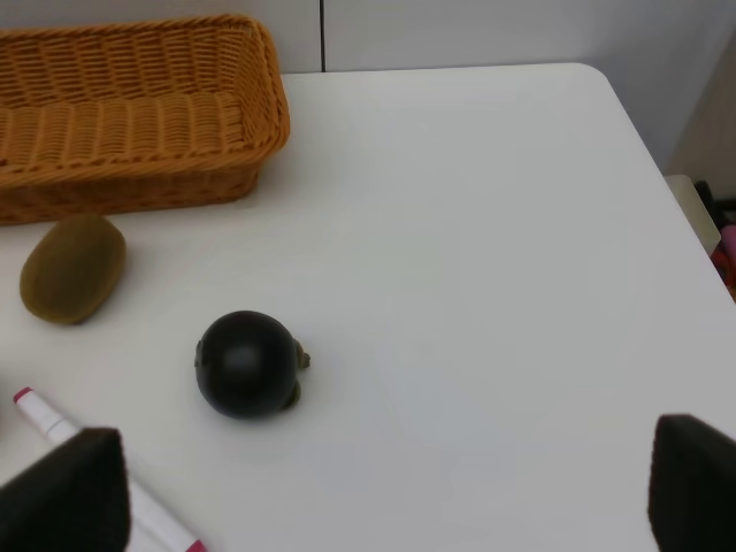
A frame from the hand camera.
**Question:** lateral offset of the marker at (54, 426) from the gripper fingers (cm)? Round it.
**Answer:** Left: 19 cm.

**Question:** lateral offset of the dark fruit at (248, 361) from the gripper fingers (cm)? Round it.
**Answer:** Left: 7 cm.

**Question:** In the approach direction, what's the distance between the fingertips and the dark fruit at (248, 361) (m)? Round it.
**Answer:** 0.24 m.

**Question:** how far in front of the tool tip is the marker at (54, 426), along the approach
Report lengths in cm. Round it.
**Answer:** 24 cm.

